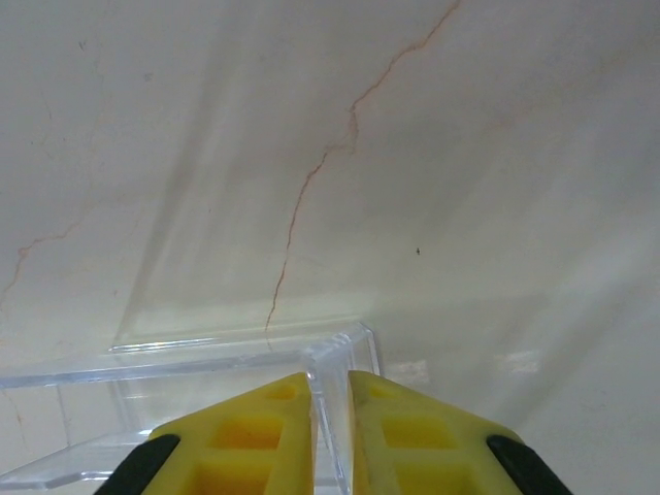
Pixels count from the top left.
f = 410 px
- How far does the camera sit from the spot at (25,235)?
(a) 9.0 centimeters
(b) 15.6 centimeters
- b
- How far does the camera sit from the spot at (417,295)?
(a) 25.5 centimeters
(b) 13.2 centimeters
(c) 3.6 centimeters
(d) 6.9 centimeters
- b
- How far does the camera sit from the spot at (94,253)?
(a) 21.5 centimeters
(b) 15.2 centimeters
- b
